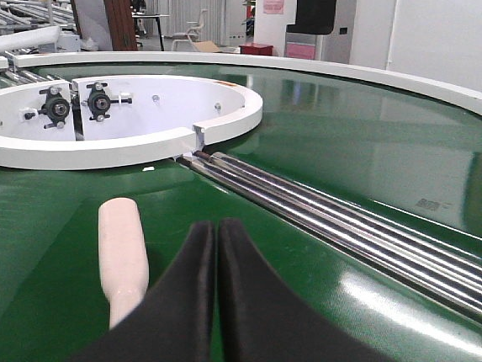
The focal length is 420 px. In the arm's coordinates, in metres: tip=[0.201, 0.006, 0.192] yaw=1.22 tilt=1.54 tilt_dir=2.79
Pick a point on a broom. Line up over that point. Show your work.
Broom: pixel (122, 253)
Going straight down, the gripper lands: below the image
Offset right in the image ~ -0.066 m
Offset up in the image ~ 0.176 m
Image right, in the arm's axes = (cos(yaw), sin(yaw)) = (cos(1.22), sin(1.22)) = (0.344, 0.939)
Image up, in the arm's axes = (-sin(yaw), cos(yaw)) = (-0.939, 0.344)
Move = offset right * image right + offset up * image up = -0.066 * (0.344, 0.939) + 0.176 * (-0.939, 0.344) = (-0.188, -0.001) m
Goal = tip + move = (0.201, 0.006) + (-0.188, -0.001) = (0.013, 0.005) m
Distance to move = sqrt((-0.188)**2 + (-0.001)**2) = 0.188 m
Lined up before moving (within 0.02 m)? 0.188 >= 0.02, so no
